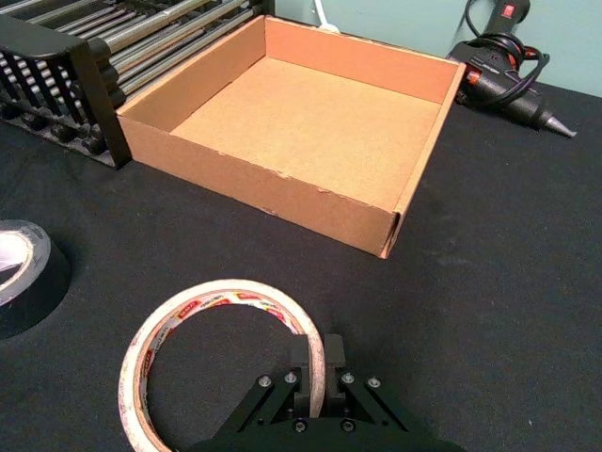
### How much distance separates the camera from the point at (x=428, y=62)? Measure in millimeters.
approx. 320mm

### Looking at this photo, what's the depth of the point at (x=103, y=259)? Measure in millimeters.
approx. 215mm

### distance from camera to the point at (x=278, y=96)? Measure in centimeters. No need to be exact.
approx. 34cm

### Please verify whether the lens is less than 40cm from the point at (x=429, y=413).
yes

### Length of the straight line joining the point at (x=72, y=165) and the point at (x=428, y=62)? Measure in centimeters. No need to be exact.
approx. 30cm

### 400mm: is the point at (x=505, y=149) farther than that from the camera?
no

